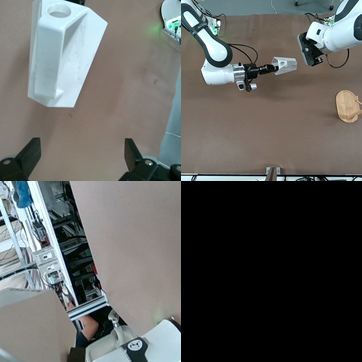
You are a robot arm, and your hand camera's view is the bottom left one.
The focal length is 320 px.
**Question:** distance camera the spot at (144,241)
**Answer:** approximately 79.5 cm

**Question:** need distance the spot at (21,294) to the spot at (171,336)
**Answer:** approximately 63.9 cm

**Question:** For the spot at (102,242) and the spot at (21,294), how much farther from the camera is the first?
**Answer:** approximately 94.1 cm

